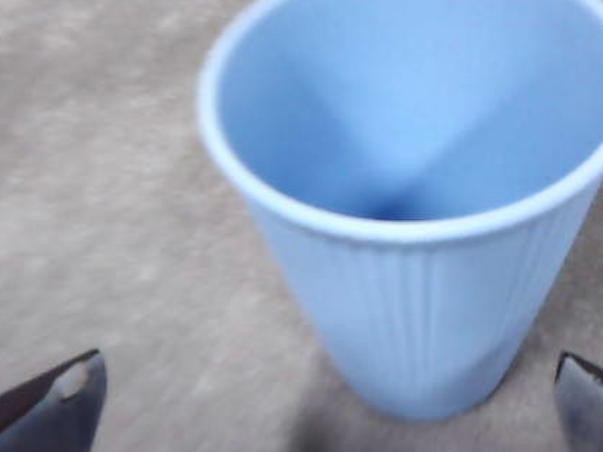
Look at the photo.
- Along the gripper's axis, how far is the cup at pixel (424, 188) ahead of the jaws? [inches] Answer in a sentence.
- Depth-wise, along the approach, the cup at pixel (424, 188) lies in front of the fingers by 2.5 inches.
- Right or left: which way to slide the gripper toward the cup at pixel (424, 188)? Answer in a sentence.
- To bring the tool in line with the cup at pixel (424, 188), nudge it right.
